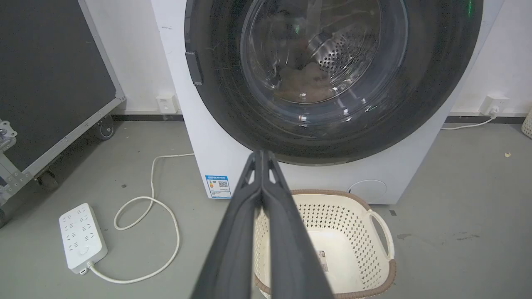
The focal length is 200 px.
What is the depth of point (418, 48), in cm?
33.2
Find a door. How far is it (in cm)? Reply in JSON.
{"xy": [224, 104], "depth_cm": 42.6}
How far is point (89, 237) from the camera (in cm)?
58.7
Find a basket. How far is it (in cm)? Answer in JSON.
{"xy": [332, 194], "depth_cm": 53.5}
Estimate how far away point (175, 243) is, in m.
0.594
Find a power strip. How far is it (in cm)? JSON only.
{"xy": [81, 238], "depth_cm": 58.3}
